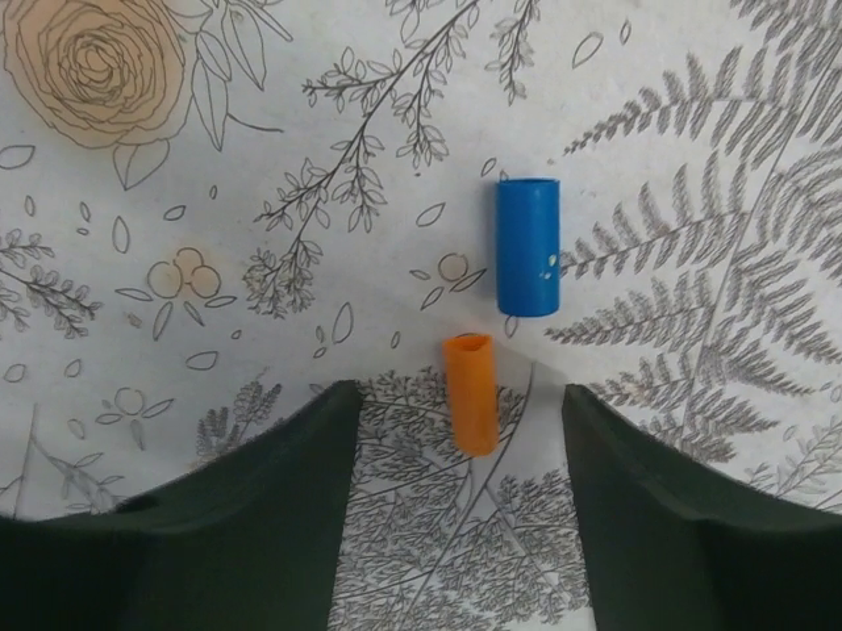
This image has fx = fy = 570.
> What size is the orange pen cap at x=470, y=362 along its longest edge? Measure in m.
0.032 m
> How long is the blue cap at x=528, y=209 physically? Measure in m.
0.031 m
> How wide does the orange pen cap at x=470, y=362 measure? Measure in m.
0.012 m
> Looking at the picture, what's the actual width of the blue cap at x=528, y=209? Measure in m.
0.014 m
